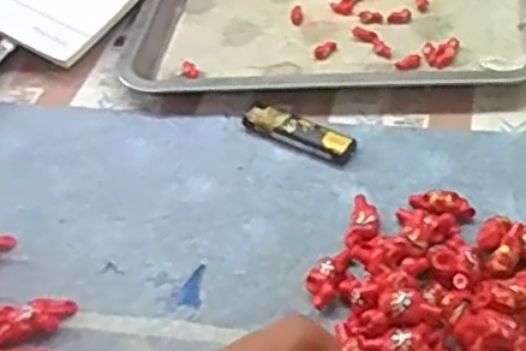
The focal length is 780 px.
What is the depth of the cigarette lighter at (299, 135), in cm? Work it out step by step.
Endpoints: (245, 113), (353, 152)
Real size: about 7.7 cm
Size in pixels = sqrt((353 - 245)^2 + (152 - 113)^2) = 115 px
Depth = focal length * real size / size in pixels = 780 * 7.7 / 115 = 52.2 cm
